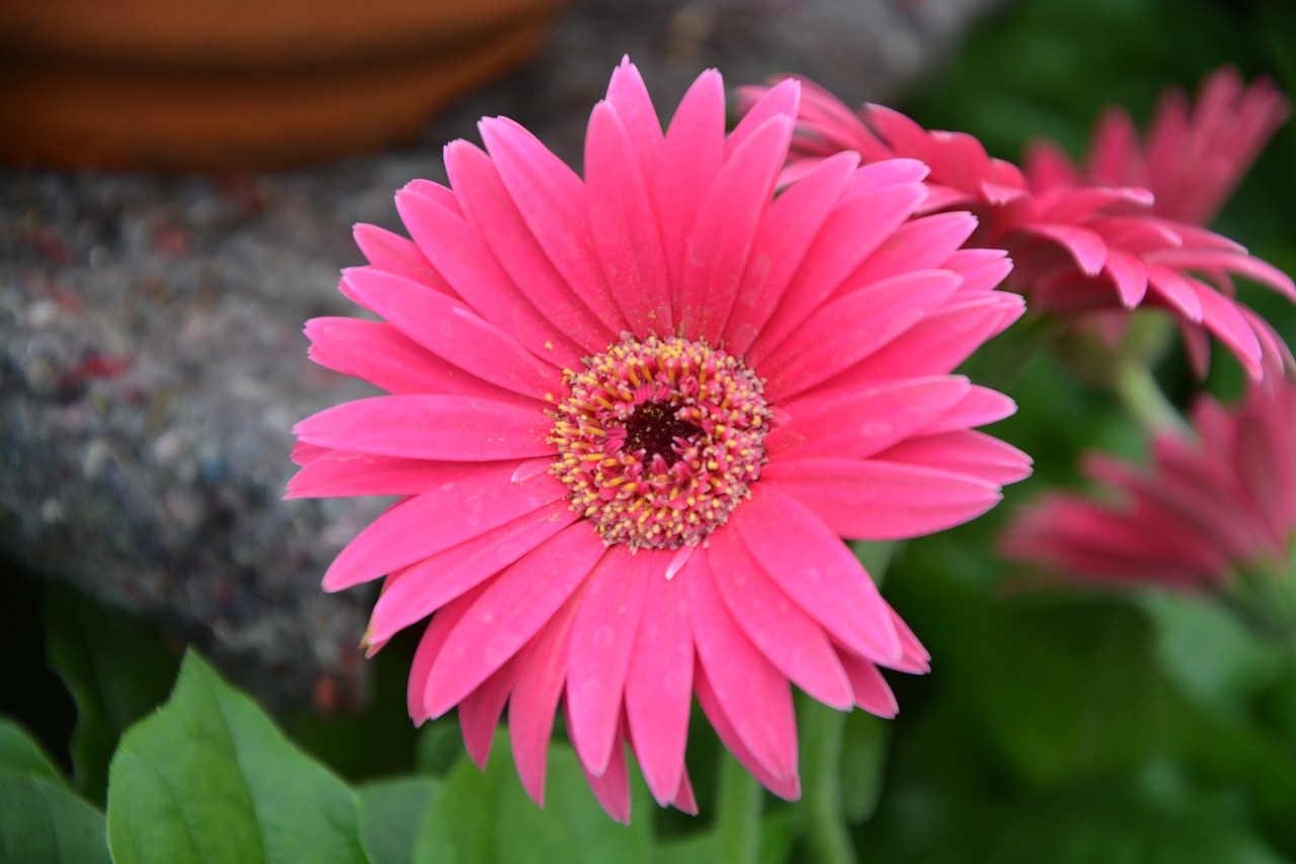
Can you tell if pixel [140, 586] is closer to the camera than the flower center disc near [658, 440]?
no
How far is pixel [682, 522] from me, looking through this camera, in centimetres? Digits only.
22.5
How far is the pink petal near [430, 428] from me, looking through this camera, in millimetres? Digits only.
214
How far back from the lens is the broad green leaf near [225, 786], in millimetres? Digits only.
237
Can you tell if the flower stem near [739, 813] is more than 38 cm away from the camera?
no
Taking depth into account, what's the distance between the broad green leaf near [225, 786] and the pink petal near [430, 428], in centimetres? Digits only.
6.1
